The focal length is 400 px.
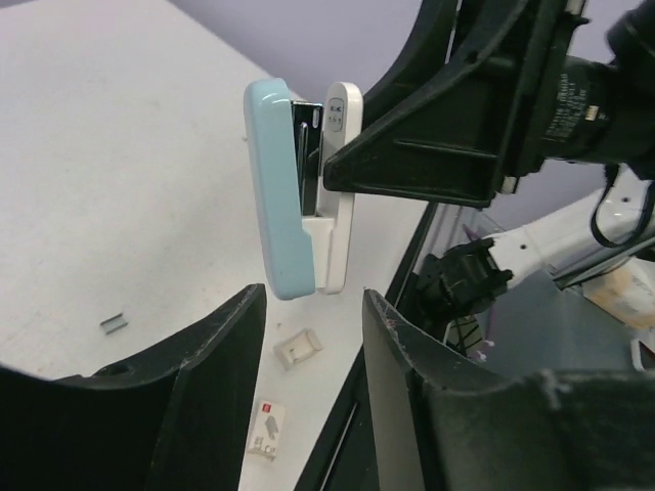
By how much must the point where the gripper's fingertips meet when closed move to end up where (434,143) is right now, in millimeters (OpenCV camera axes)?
(54, -65, 32)

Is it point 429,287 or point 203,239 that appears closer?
point 203,239

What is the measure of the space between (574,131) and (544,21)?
0.069 metres

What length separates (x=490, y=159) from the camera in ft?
0.596

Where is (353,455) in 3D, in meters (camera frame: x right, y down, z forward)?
(0.032, 0.234, 0.455)

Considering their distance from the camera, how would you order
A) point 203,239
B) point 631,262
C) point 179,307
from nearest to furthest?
point 179,307 < point 203,239 < point 631,262

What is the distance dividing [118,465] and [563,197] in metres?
0.839

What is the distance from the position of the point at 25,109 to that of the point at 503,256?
24.71 inches

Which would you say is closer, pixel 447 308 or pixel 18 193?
pixel 18 193

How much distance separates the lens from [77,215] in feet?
1.525

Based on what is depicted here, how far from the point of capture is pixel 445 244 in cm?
70.9

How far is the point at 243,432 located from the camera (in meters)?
0.108

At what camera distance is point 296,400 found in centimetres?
46.1

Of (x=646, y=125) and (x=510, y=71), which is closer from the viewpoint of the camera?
(x=510, y=71)

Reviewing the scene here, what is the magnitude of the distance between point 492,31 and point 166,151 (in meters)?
0.498

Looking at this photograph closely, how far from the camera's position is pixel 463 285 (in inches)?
19.95

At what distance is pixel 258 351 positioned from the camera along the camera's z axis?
128 mm

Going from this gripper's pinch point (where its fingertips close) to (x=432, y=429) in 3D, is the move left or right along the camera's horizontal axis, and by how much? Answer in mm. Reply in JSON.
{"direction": "right", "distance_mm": 18}

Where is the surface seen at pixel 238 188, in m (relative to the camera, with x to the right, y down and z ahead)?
(-0.125, -0.089, 0.585)

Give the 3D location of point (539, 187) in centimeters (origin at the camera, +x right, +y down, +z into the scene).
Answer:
(39.9, -11.6, 74.3)

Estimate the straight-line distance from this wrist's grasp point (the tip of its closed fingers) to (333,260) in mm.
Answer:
48

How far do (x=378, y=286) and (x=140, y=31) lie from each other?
0.583 meters

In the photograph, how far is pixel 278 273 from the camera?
19.0 centimetres

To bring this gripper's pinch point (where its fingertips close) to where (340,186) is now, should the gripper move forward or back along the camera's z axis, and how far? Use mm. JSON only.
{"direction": "forward", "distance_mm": 28}

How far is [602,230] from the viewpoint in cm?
44.7

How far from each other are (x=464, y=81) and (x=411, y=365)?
143 millimetres

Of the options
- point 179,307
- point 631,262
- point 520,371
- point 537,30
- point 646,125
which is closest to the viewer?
point 537,30
